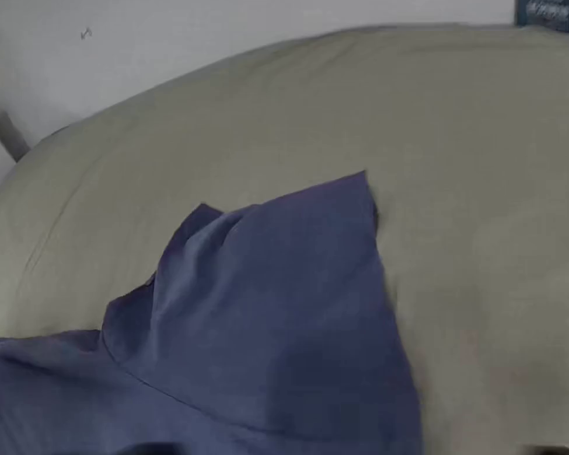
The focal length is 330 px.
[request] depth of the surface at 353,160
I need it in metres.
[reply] About 0.27 metres.
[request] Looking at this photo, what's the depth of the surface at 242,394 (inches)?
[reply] About 6 inches.
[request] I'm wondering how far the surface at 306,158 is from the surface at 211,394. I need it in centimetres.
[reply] About 21 centimetres.
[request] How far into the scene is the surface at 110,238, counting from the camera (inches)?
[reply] About 13 inches.
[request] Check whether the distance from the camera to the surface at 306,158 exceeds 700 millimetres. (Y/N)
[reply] N.
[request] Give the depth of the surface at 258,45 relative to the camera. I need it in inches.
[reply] About 33 inches.
